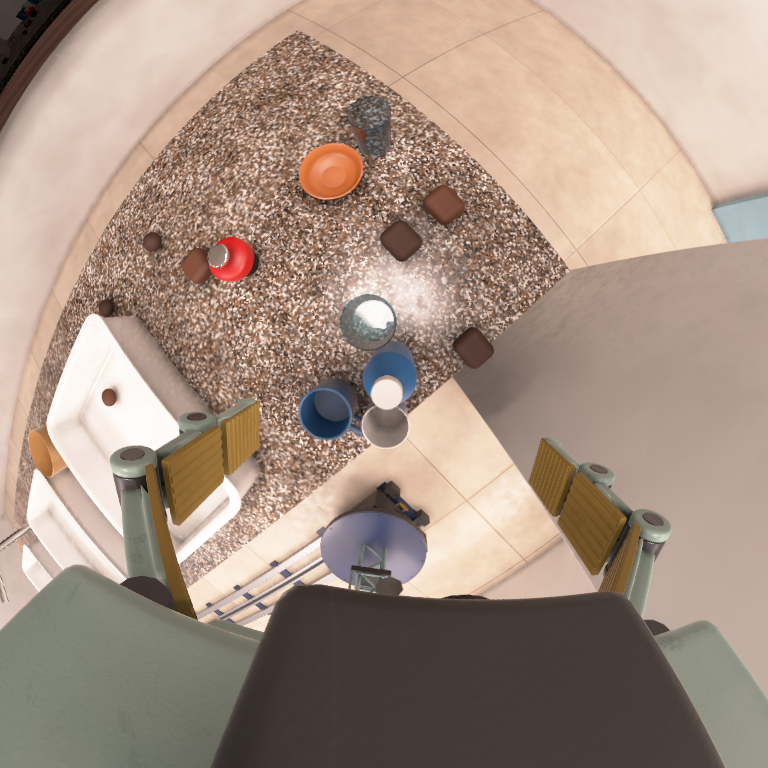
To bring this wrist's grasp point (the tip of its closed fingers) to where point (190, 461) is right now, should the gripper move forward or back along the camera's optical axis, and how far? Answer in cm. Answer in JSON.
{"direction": "back", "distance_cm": 7.5}

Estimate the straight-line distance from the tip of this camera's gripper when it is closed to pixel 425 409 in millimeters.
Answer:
1334

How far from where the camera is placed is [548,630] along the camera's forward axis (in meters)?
0.018

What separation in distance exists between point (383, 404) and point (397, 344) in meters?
0.197

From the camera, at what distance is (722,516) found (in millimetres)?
146

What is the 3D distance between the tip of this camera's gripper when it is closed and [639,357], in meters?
0.395

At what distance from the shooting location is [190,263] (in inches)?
21.30

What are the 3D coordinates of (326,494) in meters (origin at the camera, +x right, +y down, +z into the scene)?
(-0.293, 0.563, 1.646)

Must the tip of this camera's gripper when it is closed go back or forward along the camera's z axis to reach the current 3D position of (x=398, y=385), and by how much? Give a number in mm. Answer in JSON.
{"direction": "forward", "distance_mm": 157}

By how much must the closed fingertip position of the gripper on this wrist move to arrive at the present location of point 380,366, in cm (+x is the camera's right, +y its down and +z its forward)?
(-1.3, -5.8, 20.8)

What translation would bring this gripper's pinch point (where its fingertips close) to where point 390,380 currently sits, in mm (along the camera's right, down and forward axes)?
(-2, -41, 156)

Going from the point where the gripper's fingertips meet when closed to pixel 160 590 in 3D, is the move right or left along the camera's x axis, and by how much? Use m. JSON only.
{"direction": "left", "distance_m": 0.045}

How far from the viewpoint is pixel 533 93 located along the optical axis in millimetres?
1145

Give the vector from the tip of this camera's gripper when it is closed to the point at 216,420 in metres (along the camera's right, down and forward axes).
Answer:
(-0.098, -0.018, -0.038)

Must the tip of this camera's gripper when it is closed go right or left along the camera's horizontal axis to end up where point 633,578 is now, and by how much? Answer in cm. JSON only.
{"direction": "right", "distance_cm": 6.8}

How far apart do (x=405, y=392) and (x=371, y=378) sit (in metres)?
0.045

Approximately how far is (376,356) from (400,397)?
9.2 centimetres

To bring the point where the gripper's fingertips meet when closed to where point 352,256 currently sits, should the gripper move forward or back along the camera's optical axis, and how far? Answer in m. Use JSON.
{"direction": "forward", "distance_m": 0.368}

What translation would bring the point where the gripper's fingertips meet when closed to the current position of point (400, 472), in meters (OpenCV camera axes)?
(0.071, 0.390, 1.394)

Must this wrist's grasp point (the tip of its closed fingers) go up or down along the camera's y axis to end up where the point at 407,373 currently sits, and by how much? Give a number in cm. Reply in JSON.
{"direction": "up", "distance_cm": 5.0}
